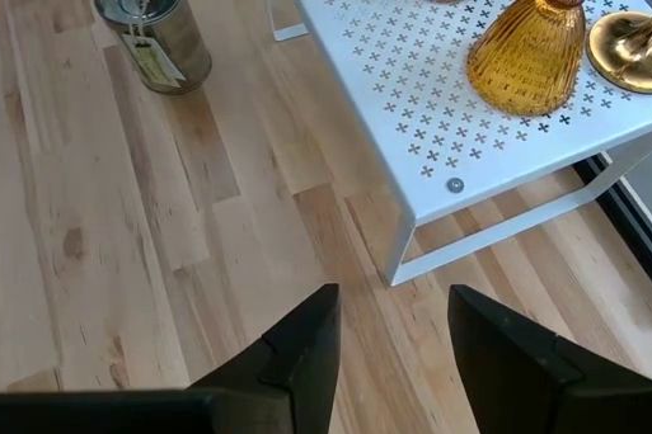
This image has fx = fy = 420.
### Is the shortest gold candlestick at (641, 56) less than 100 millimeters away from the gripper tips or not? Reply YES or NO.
NO

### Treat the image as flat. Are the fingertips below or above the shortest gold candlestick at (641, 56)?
below

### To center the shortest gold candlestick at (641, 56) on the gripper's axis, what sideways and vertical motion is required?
163 millimeters to the right, 68 millimeters up

